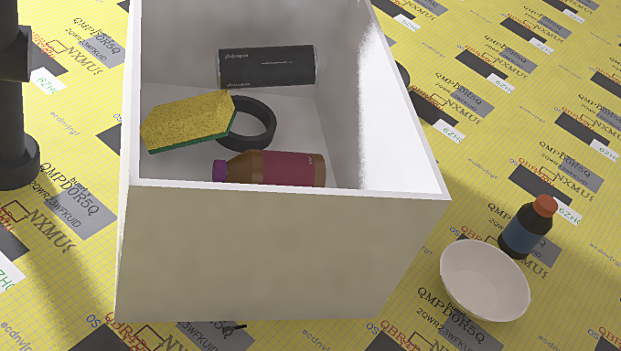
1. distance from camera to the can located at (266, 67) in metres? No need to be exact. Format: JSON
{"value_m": 0.83}
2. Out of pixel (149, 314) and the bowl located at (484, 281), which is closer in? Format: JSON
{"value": "pixel (149, 314)"}
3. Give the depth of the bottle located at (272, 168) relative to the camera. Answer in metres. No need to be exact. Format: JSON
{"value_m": 0.81}
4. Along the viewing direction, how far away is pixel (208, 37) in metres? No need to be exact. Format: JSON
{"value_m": 0.90}
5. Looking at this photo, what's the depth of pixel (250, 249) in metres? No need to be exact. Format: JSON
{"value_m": 0.62}
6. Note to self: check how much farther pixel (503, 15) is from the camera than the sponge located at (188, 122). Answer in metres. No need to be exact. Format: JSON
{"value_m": 0.61}
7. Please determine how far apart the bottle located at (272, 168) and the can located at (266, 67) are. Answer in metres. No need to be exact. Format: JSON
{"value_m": 0.13}
